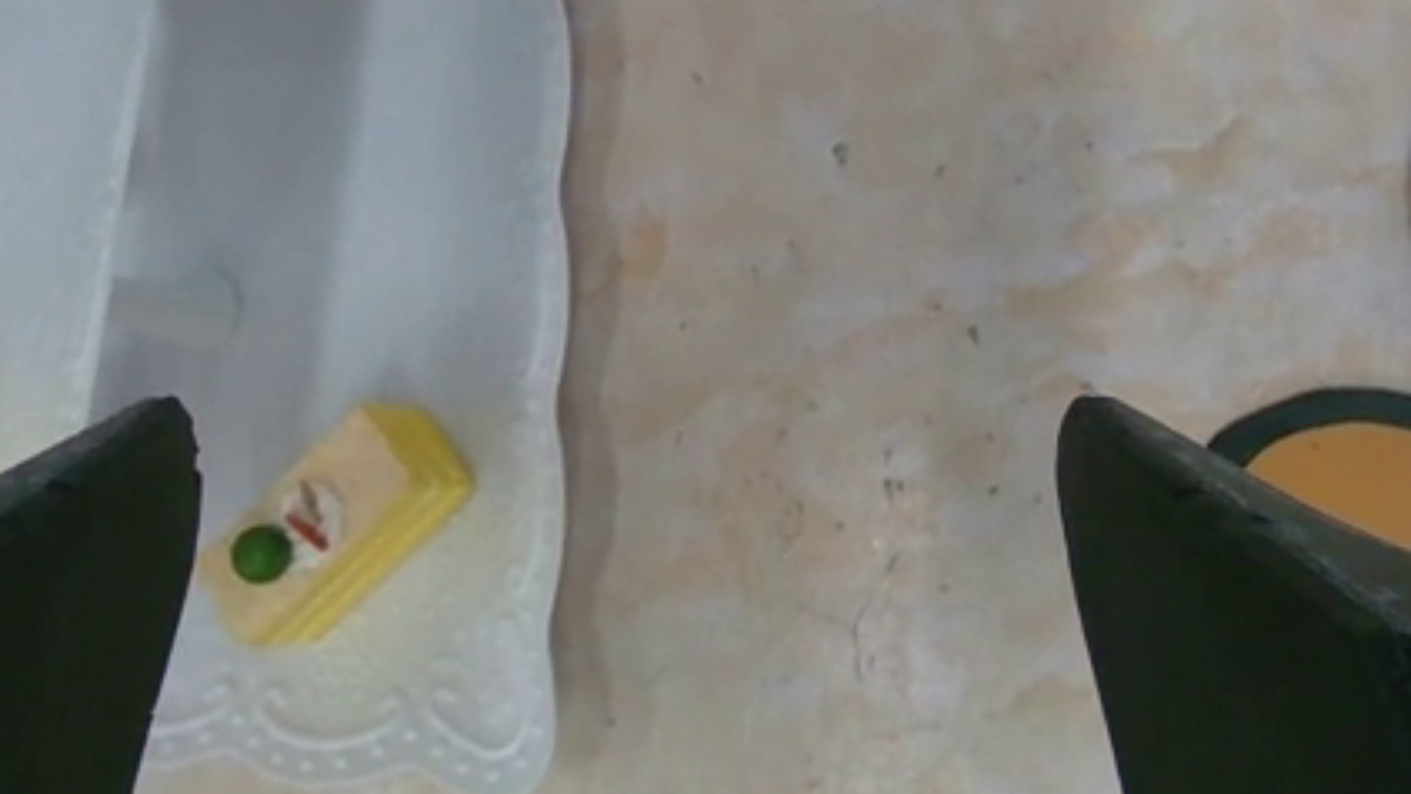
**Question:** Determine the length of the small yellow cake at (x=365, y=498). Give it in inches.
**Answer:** 2.8 in

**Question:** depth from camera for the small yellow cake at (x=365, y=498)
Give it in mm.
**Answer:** 353 mm

